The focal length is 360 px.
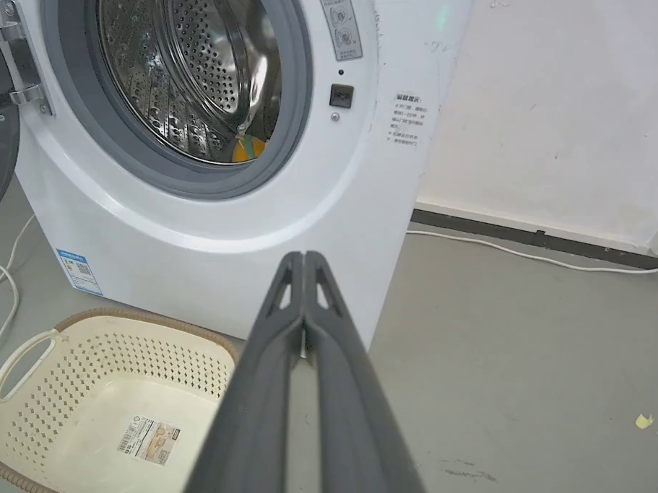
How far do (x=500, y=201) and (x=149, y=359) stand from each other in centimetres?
90.8

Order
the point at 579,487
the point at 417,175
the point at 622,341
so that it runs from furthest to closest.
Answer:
the point at 622,341 > the point at 579,487 > the point at 417,175

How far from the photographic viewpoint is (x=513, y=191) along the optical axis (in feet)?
3.129

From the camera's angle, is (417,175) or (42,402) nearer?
(417,175)

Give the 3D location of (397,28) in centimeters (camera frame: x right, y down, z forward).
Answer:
(6.1, -19.5, 33.4)

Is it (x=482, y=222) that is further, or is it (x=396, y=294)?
(x=482, y=222)

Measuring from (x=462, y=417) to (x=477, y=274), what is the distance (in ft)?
1.280

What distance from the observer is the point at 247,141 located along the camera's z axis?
0.695 metres

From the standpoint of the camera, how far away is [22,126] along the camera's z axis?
0.498 metres

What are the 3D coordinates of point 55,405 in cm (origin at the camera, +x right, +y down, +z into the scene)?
(-42.2, 24.6, 49.8)

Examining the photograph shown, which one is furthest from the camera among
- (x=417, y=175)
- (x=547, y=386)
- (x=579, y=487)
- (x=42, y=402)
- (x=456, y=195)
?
(x=456, y=195)

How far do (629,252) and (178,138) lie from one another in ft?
3.683

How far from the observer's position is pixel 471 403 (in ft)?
2.155

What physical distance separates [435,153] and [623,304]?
0.575m

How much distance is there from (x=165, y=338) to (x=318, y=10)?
48.5 cm

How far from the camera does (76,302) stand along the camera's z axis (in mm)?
728

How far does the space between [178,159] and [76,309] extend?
0.435 metres

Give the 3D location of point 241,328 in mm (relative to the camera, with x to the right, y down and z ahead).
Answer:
(-158, 149, 635)

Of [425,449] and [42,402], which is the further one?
[425,449]

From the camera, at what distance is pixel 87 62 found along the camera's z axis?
0.479 metres

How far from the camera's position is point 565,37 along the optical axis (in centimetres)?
76.1

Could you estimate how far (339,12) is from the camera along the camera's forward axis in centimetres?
35.4

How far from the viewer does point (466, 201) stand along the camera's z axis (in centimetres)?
99.7
